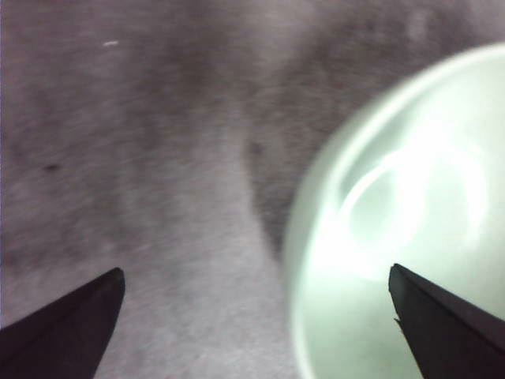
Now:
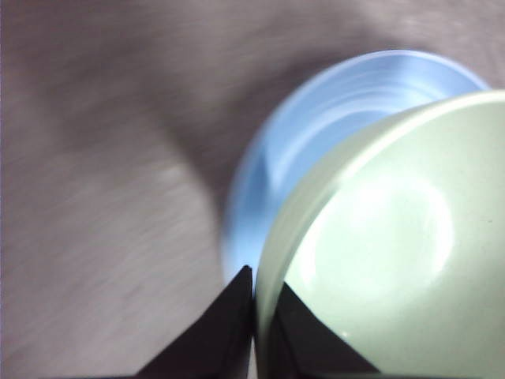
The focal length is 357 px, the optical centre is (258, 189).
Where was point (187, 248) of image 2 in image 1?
out of view
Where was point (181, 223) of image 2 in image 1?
out of view
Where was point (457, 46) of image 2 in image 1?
out of view
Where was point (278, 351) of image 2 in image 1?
on the gripper
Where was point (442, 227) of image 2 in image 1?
out of view
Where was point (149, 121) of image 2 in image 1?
out of view
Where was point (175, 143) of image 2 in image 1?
out of view
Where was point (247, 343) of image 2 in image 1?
on the gripper
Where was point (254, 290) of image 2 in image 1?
on the gripper
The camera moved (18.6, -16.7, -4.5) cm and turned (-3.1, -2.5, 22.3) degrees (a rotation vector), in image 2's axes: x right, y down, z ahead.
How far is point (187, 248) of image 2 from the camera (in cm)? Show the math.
In image 1: out of view, so can't triangulate
Depth ≈ 20.7 cm
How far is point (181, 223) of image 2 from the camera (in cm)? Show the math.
In image 1: out of view, so can't triangulate
Depth ≈ 20.5 cm
